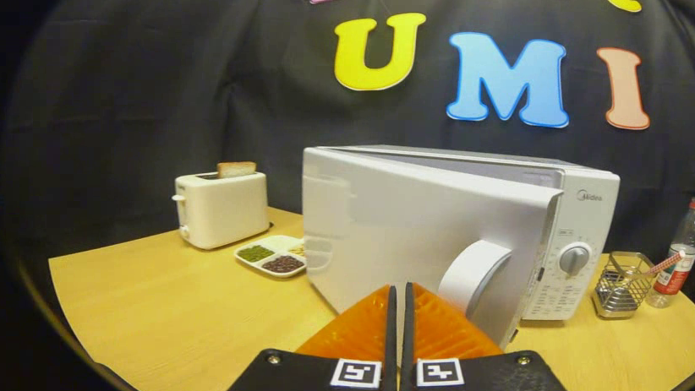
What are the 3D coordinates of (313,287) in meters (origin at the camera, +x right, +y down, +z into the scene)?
(-0.060, 0.167, 0.420)

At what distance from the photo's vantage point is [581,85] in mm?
490

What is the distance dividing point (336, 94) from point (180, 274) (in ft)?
2.356

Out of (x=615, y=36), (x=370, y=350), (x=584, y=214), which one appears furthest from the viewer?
(x=615, y=36)

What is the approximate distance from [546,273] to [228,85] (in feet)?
3.917

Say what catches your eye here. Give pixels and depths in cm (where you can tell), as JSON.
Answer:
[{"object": "wire basket", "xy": [622, 285]}, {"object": "white microwave", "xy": [584, 202], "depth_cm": 21.0}, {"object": "control panel", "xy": [563, 285], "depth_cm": 23.8}, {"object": "wooden table", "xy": [153, 319]}, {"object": "curved white handle", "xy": [473, 275]}, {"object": "white toaster", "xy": [221, 209], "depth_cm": 55.9}]

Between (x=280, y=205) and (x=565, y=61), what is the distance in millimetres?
1054

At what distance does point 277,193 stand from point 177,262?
531mm

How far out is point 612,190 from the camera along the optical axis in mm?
190

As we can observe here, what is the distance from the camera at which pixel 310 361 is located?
7.2 centimetres

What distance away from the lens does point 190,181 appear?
1.703ft

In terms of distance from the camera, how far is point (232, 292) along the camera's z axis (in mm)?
390

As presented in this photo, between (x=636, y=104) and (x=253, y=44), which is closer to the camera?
(x=636, y=104)

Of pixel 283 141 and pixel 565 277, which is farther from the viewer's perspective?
pixel 283 141

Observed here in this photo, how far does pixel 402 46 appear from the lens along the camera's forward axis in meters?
0.714

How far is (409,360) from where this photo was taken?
2.97 inches

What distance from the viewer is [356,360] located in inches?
3.10

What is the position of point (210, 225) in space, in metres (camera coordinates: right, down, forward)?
(-0.295, 0.074, 0.535)
